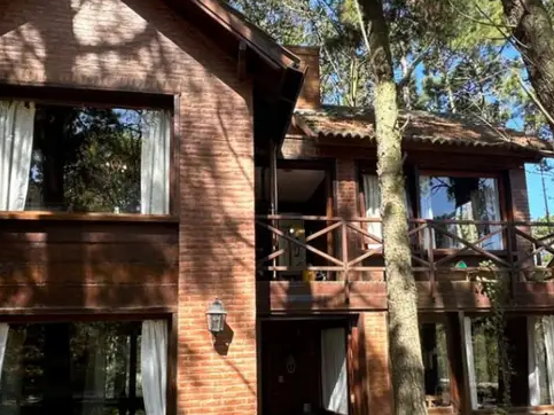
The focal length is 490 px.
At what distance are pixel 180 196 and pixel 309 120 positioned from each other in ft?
14.7

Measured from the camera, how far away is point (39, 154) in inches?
263

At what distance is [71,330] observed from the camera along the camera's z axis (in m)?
6.05

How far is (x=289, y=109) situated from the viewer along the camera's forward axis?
7.77 metres

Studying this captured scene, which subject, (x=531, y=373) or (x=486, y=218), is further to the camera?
(x=486, y=218)

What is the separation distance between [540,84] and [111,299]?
16.7ft

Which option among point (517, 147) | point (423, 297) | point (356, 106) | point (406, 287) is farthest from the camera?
point (356, 106)

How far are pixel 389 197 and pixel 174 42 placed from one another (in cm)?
365

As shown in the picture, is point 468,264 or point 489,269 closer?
point 489,269

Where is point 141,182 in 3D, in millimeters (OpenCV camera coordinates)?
(-1782, -275, 6780)

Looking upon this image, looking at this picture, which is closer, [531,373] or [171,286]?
[171,286]

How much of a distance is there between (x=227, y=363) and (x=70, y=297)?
2060 mm

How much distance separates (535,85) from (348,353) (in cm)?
528

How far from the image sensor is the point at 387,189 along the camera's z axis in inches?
258

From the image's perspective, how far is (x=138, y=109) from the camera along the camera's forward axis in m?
7.03

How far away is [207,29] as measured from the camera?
732cm

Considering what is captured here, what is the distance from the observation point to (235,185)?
6788 mm

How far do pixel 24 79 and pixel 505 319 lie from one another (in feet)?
27.0

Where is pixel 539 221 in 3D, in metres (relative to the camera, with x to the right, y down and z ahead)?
(4.58, 0.29, 8.30)

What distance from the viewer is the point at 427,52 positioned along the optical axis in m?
10.6

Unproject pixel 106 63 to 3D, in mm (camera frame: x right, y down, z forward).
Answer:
(-2223, -1831, 6938)

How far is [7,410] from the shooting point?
5665 millimetres

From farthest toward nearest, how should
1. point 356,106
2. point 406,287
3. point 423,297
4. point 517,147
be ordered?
point 356,106 → point 517,147 → point 423,297 → point 406,287
